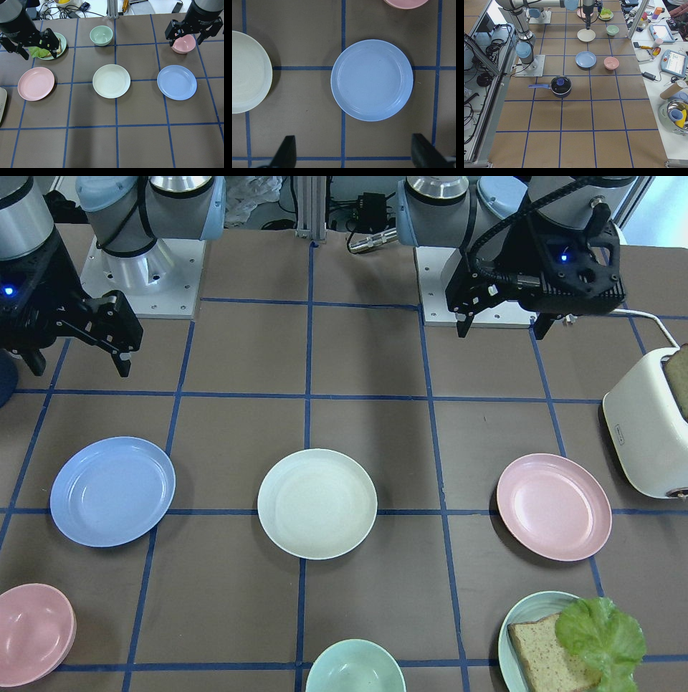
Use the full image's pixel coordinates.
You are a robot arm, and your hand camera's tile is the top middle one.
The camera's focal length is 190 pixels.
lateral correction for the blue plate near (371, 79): right
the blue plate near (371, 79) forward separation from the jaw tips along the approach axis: 33 centimeters
